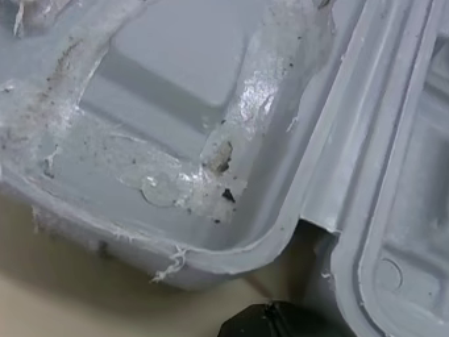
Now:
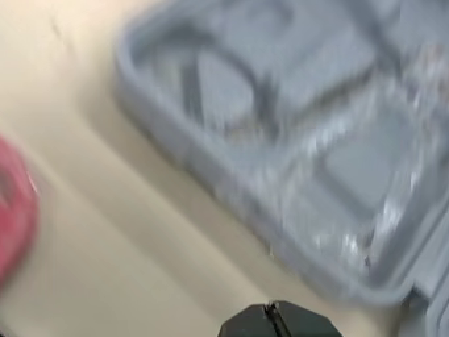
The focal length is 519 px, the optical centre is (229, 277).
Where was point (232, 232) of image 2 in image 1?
out of view
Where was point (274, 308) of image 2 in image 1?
on the gripper
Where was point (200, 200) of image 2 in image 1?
out of view
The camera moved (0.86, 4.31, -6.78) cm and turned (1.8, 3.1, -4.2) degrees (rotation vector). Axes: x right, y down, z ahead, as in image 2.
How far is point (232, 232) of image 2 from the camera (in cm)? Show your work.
Match in image 1: out of view, so can't triangulate
Depth by eye ≈ 16.8 cm
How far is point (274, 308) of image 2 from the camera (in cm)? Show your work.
Match in image 1: it moves with the camera, so can't triangulate
Depth by eye ≈ 8.9 cm
